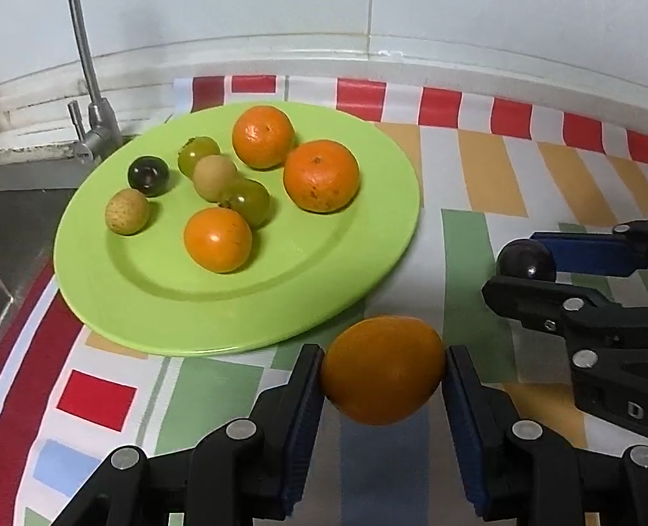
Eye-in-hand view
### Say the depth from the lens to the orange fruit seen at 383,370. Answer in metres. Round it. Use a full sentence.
The orange fruit seen at 383,370 has a depth from the camera of 0.10 m.

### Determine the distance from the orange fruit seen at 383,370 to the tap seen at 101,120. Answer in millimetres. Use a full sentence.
The Euclidean distance from the orange fruit seen at 383,370 to the tap seen at 101,120 measures 309 mm.

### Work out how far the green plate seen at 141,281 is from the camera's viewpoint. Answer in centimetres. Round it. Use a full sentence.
In camera coordinates, the green plate seen at 141,281 has a depth of 19 cm.

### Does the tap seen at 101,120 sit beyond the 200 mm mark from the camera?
yes

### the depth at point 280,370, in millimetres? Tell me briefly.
The camera is separated from point 280,370 by 163 mm.

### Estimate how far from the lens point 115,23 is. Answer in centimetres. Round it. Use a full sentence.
Seen from the camera, point 115,23 lies at a depth of 31 cm.

